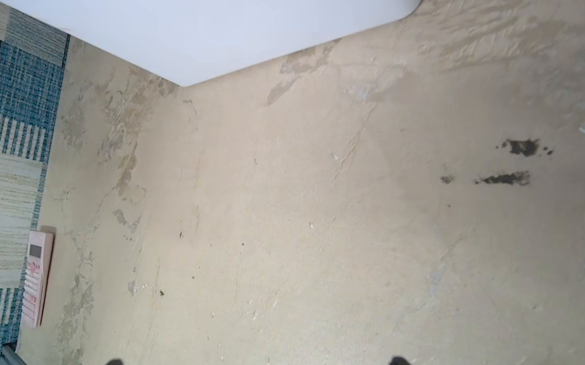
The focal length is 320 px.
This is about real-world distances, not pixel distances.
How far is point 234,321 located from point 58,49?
2.440 feet

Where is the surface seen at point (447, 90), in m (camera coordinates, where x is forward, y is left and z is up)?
(0.222, -0.097, 0.054)

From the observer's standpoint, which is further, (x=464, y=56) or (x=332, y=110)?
(x=332, y=110)

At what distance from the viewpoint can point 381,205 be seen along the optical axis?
231 millimetres

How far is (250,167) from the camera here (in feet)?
0.988

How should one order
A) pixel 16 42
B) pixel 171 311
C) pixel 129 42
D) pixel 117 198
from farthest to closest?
pixel 16 42 > pixel 117 198 > pixel 171 311 > pixel 129 42

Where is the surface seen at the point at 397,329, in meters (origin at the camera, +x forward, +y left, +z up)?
(0.210, -0.064, -0.087)

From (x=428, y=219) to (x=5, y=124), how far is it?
78.1 cm

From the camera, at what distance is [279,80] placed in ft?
0.986

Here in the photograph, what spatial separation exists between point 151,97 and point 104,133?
0.127 meters

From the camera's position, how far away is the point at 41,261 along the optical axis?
512 millimetres

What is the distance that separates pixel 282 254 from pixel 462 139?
0.146m

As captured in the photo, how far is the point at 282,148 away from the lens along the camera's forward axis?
0.285 metres

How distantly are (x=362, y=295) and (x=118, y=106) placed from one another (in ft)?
1.429

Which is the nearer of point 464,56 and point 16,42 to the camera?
point 464,56

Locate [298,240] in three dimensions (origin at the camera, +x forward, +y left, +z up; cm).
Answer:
(26.0, -0.3, -4.4)

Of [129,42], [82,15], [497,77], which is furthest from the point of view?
[129,42]

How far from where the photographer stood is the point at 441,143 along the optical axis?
0.218 metres

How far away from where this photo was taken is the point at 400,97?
23.7cm

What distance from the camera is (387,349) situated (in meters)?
0.211

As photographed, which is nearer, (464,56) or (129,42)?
(464,56)

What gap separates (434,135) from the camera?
0.724 ft

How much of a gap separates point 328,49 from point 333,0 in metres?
0.054
